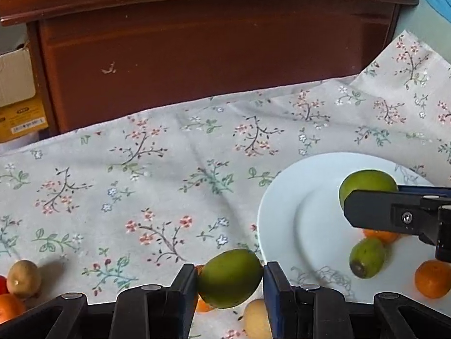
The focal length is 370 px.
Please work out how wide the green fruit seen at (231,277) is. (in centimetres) I'd say 2.8 centimetres.
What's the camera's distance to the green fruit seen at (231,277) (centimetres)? Its depth is about 14.0 centimetres.
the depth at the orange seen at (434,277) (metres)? I'd say 0.242 metres.
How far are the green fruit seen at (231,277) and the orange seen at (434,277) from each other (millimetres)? Straight line: 187 millimetres.
